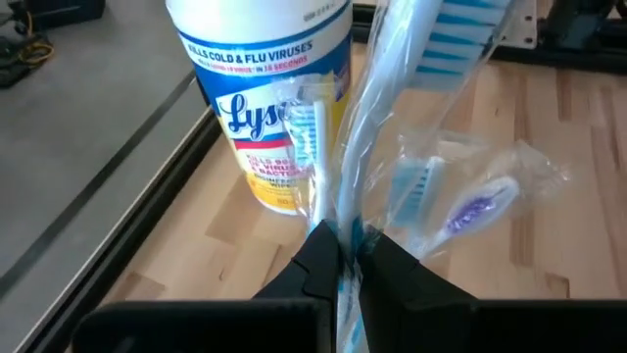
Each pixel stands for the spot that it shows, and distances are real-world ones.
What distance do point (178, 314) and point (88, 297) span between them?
1.003 feet

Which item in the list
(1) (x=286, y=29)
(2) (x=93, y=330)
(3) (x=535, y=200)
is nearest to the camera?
(2) (x=93, y=330)

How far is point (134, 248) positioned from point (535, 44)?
20.12 inches

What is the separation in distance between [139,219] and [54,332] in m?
0.107

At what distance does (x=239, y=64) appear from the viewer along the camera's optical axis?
0.167 metres

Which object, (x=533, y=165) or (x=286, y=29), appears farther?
(x=533, y=165)

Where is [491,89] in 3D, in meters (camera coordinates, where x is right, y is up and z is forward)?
(0.215, 0.110, 0.388)

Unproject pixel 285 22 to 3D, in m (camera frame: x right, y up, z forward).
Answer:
(-0.015, 0.076, 0.152)

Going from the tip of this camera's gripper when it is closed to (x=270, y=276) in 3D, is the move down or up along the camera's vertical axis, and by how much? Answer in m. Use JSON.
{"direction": "down", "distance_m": 0.064}

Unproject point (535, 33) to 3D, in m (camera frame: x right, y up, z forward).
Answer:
(0.275, 0.183, 0.394)

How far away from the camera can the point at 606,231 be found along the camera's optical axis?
27.6cm

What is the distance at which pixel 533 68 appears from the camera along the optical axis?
15.81 inches

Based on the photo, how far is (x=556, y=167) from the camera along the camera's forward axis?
1.039ft

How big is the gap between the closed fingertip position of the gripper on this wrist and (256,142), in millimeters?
128

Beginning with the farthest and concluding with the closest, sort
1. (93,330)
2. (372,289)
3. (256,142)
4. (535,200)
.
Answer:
(535,200)
(256,142)
(372,289)
(93,330)

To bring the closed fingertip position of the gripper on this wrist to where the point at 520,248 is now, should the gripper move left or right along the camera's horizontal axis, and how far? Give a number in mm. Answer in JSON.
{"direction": "right", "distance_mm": 168}

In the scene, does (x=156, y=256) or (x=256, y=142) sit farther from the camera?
(x=156, y=256)

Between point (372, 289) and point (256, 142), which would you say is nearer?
point (372, 289)

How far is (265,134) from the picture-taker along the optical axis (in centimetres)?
20.9

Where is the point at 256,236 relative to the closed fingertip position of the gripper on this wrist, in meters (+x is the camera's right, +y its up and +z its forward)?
(-0.067, -0.035, 0.189)

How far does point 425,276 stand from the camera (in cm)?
6.9

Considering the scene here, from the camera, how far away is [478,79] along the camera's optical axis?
0.400 metres

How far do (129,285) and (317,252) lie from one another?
0.892 feet

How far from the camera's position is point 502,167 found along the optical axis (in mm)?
317

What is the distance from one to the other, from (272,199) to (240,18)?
0.524 feet

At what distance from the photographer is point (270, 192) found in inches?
10.54

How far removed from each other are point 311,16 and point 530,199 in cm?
26.9
